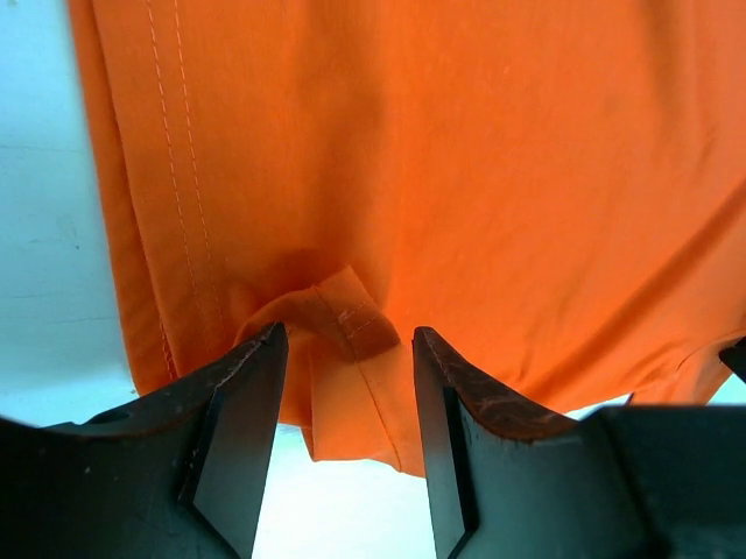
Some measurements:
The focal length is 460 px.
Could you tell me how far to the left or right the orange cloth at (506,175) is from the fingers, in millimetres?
right 62
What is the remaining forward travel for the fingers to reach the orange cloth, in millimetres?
69
